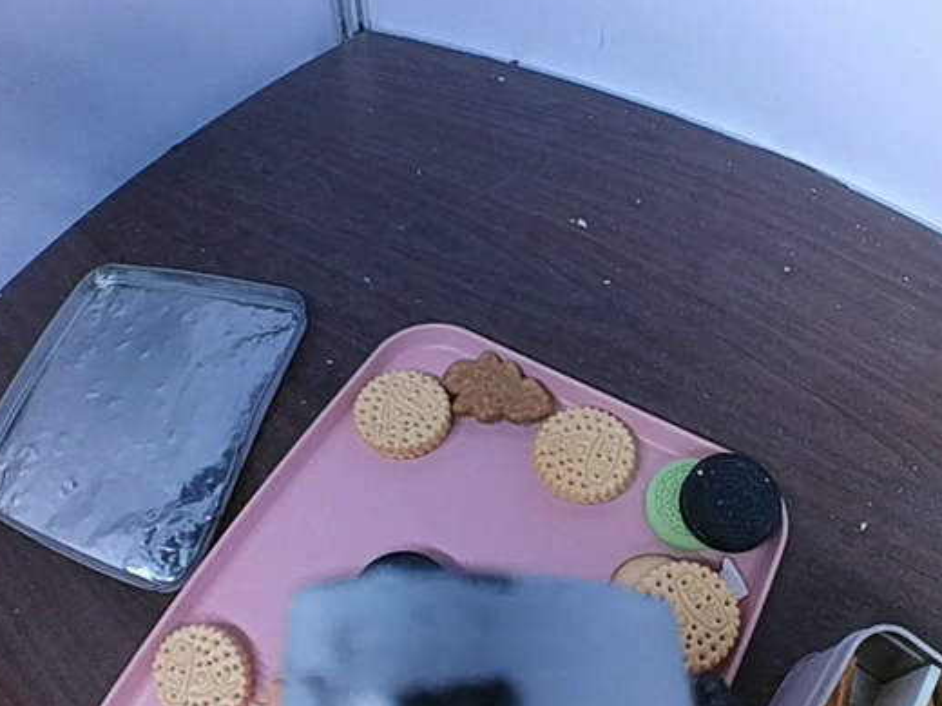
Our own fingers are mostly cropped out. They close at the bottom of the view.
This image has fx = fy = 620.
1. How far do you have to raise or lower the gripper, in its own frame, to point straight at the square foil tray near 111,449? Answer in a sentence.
For the arm to point straight at the square foil tray near 111,449, its up/down shift in the tool frame is 60 millimeters down.
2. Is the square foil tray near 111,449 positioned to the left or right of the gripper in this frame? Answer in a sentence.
To center on the square foil tray near 111,449, the arm must translate left.
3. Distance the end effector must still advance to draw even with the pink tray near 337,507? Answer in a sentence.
For the fingertips to be even with the pink tray near 337,507, the arm must advance 155 millimeters.
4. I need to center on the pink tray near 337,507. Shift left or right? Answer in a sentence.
Compared with the jaws, the pink tray near 337,507 is off to the left.
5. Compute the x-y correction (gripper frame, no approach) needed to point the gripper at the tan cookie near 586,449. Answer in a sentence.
The in-plane displacement from the gripper axis to the tan cookie near 586,449 amounts to 9 millimeters right and 58 millimeters down.
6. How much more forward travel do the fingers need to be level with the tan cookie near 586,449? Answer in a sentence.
Only counting the approach direction, the tan cookie near 586,449 is forward of the fingertip plane by 180 millimeters.
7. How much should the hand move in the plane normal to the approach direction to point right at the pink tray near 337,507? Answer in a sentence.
Aligning the claw with the pink tray near 337,507 in the gripper's own frame takes 105 millimeters left and 76 millimeters down.
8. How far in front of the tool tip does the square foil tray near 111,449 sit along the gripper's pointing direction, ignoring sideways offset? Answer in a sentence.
In the gripper's forward direction, the gap from the tips to the square foil tray near 111,449 measures 167 millimeters.
